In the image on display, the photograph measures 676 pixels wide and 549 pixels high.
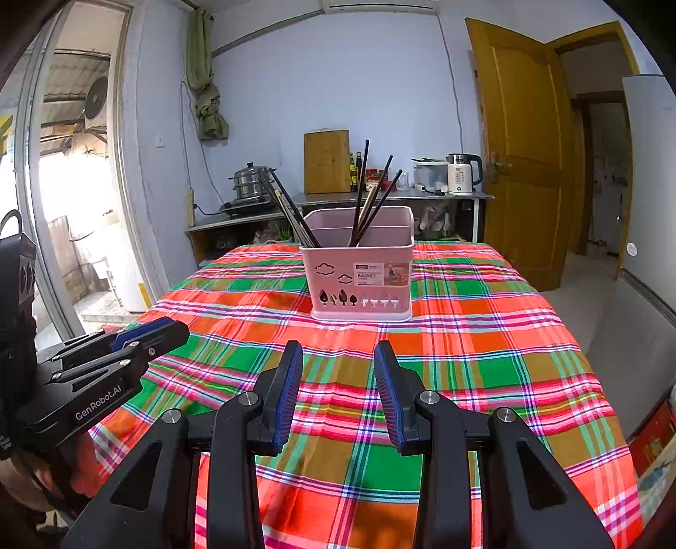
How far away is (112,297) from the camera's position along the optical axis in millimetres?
2020

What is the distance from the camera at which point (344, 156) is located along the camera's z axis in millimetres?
1592

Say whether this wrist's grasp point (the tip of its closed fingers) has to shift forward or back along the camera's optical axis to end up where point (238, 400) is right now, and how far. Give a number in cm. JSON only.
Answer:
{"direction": "back", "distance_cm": 5.4}

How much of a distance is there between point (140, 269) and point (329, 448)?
1537 mm

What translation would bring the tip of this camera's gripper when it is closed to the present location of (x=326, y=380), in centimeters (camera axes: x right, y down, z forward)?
(-1.2, 6.9, 13.8)

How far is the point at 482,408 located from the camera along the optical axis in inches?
7.84

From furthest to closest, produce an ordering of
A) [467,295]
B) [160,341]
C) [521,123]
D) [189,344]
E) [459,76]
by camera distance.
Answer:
[459,76], [521,123], [467,295], [189,344], [160,341]

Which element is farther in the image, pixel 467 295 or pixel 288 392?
pixel 467 295

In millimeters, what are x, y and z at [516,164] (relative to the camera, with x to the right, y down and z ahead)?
(1132, -746, 1215)

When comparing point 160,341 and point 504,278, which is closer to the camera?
point 160,341

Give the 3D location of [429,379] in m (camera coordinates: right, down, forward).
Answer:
(0.099, 0.102, 0.250)

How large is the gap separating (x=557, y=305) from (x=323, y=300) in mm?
1952

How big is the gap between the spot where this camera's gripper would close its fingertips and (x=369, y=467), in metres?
0.12

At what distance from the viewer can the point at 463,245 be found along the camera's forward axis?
24.22 inches

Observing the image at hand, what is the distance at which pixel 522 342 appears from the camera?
0.848 ft

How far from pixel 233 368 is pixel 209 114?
190.9 centimetres

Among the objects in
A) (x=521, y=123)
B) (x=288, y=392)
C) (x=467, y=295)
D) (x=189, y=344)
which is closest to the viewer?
(x=288, y=392)

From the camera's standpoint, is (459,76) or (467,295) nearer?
(467,295)

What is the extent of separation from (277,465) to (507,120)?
184.4cm

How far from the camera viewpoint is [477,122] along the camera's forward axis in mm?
1419

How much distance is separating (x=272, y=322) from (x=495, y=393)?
309 mm

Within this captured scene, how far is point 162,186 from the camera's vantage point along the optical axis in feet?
3.85

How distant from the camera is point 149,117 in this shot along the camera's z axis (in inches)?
37.47

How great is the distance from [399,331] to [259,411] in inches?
10.94

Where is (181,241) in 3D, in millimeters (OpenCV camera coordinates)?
(-952, -256, 1387)

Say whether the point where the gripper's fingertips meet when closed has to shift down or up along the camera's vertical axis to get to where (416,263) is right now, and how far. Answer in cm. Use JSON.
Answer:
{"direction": "up", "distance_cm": 7.6}

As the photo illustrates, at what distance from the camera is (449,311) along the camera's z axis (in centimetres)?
35.3
